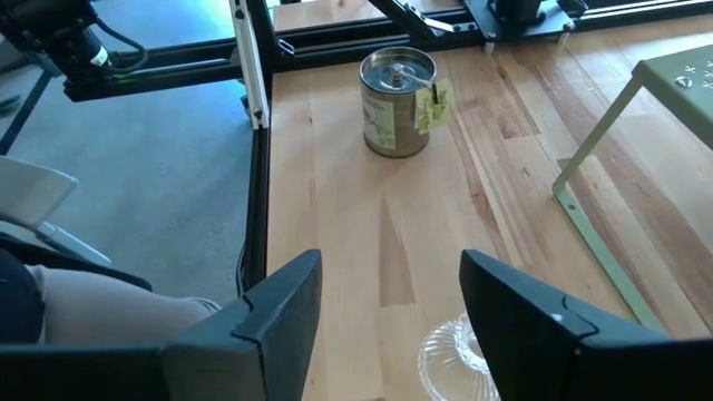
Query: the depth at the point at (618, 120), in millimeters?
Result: 418 millimeters
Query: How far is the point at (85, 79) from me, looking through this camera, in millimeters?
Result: 490 millimeters
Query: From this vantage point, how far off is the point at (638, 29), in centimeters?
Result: 51.4 centimeters
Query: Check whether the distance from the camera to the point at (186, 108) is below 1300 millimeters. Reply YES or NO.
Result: NO
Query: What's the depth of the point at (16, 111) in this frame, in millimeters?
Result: 1887 millimeters
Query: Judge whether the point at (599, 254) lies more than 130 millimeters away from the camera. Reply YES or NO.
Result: YES
